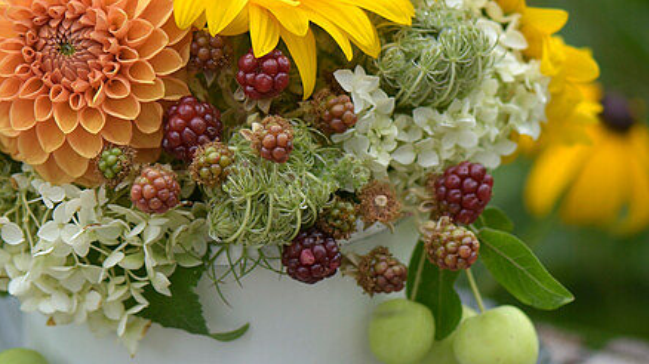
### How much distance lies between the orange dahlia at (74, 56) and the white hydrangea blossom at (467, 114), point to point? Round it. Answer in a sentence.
Measured in 3D, the distance from the orange dahlia at (74, 56) to the white hydrangea blossom at (467, 114) is 6 in.

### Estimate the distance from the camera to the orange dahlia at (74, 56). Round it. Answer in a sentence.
The orange dahlia at (74, 56) is at a depth of 39 in.

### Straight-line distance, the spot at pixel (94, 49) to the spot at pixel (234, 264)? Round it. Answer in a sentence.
The straight-line distance between the spot at pixel (94, 49) and the spot at pixel (234, 264) is 4 in.

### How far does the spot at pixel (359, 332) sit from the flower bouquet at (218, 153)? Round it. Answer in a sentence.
The Euclidean distance from the flower bouquet at (218, 153) to the spot at pixel (359, 332) measures 5 in.

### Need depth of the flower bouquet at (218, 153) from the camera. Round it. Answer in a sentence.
The flower bouquet at (218, 153) appears at a camera distance of 39 in.

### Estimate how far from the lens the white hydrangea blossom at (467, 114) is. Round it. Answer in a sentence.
Looking through the camera, the white hydrangea blossom at (467, 114) is about 40 in away.

